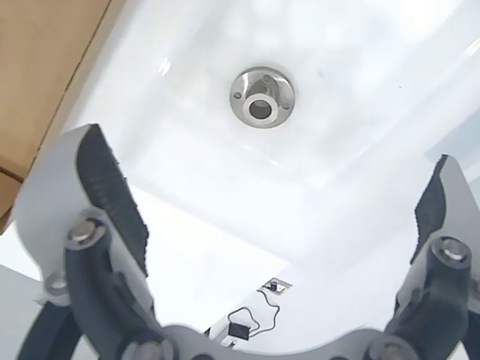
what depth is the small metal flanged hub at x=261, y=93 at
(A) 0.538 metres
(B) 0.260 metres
B
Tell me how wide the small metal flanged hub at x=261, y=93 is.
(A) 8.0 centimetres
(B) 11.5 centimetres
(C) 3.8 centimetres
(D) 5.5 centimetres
D
